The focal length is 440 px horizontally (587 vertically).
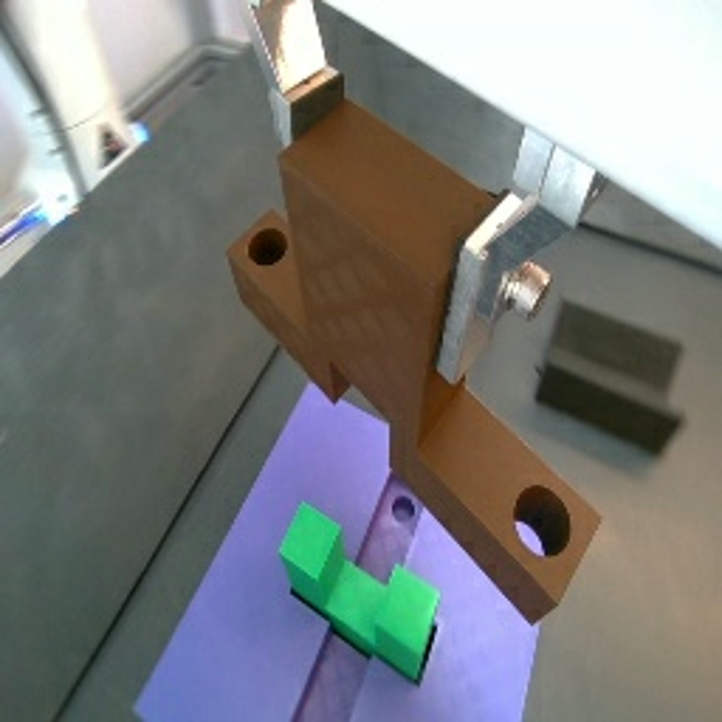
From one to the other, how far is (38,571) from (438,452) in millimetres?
338

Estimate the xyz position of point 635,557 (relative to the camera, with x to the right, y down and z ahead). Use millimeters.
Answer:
(243, 124, 375)

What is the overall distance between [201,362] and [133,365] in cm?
6.4

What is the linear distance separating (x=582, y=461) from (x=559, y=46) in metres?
0.416

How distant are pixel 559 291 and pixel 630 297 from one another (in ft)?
0.263

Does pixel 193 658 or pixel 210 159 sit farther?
pixel 210 159

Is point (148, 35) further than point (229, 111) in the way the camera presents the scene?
Yes

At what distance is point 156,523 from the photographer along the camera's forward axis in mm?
401

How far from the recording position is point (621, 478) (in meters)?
0.410

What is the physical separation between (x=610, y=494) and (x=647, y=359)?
0.121 m

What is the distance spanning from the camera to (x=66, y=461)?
1.181 ft

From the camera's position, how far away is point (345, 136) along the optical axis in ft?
0.472

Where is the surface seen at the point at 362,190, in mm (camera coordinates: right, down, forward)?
(3, -39, 133)

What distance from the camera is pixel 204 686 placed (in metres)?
0.299

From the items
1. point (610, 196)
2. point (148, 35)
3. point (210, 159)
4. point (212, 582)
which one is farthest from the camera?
point (148, 35)

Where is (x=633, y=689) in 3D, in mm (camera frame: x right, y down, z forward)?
(211, 184, 329)

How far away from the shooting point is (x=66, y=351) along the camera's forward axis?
0.367 m

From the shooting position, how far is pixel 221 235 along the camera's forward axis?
471 millimetres

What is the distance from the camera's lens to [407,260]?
0.119 meters

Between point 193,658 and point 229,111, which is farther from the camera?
point 229,111

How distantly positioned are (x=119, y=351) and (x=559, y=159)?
0.396 m

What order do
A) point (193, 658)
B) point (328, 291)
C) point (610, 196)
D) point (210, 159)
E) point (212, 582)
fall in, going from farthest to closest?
point (610, 196) > point (210, 159) > point (212, 582) > point (193, 658) > point (328, 291)

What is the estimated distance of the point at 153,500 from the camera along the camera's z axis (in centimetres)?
40.2
